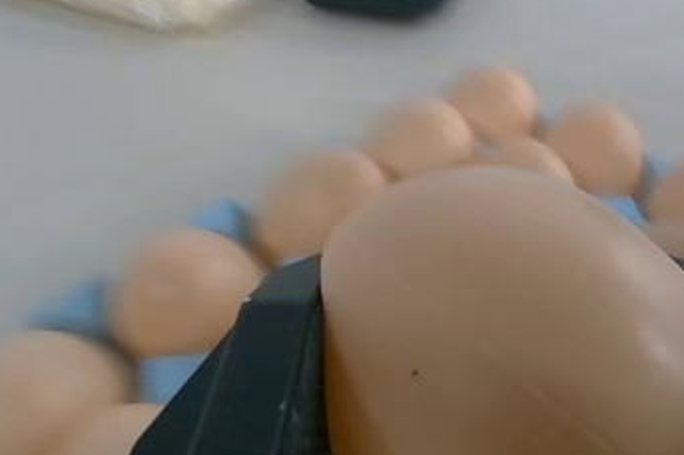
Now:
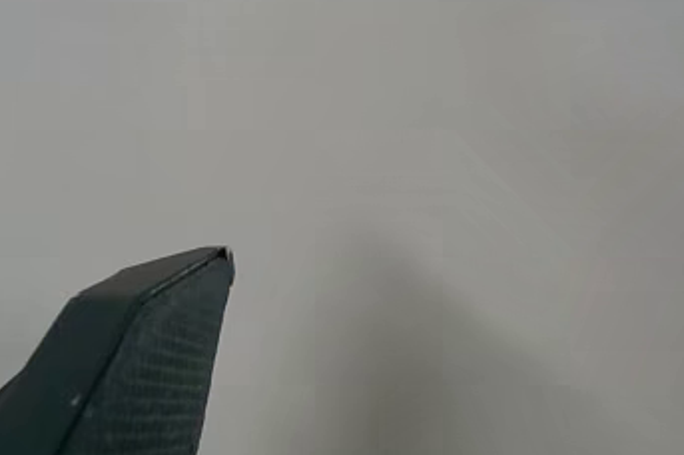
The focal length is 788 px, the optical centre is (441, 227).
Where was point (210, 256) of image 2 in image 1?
on the gripper
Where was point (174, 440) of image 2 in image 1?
on the gripper
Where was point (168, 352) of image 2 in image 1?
on the gripper
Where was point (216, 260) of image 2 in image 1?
on the gripper
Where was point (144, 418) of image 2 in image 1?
on the gripper
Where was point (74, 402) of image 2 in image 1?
on the gripper
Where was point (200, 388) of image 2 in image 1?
on the gripper
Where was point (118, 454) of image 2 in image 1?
on the gripper
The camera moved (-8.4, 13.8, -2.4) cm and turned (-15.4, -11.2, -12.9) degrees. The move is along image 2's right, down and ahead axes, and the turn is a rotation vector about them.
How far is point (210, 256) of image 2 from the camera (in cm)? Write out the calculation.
Same point in image 1: it moves with the camera, so can't triangulate
Depth by eye: about 9.3 cm
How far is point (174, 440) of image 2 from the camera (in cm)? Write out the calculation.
Same point in image 1: it moves with the camera, so can't triangulate
Depth by eye: about 8.0 cm
